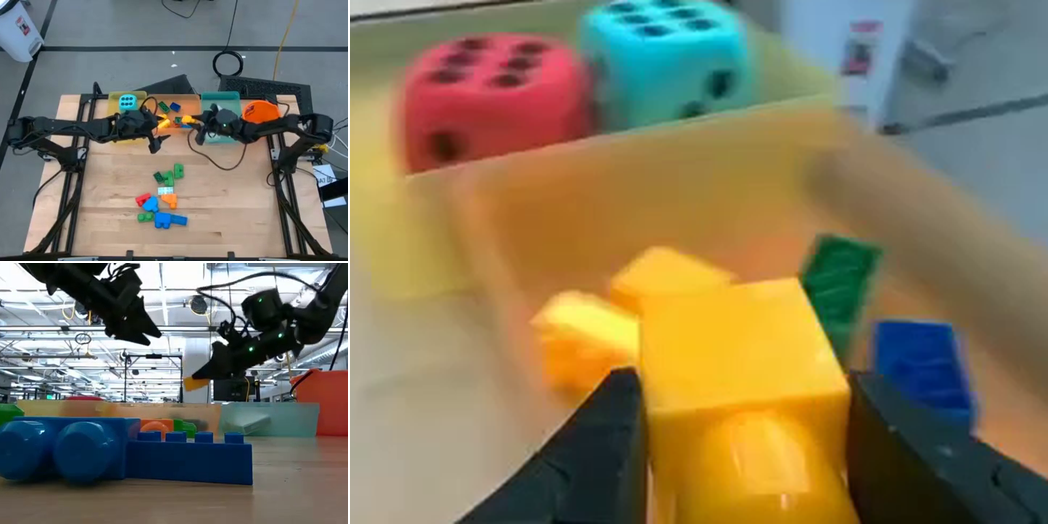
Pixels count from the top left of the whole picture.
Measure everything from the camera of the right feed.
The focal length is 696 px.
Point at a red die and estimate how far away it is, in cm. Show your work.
Position in the image: (492, 99)
Edges: (398, 113), (585, 74)
Size in the image = sqrt((585 - 398)**2 + (113 - 74)**2) = 191 px
Actual size ~ 8.5 cm
Distance from the camera = focal length * actual size / size in the image = 696 * 8.5 / 191 = 31.0 cm
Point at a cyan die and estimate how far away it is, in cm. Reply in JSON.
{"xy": [663, 52], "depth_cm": 34.5}
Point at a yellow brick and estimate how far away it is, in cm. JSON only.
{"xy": [730, 358], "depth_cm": 10.9}
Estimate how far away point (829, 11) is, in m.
1.857
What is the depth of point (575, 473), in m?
0.072
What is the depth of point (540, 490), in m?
0.068
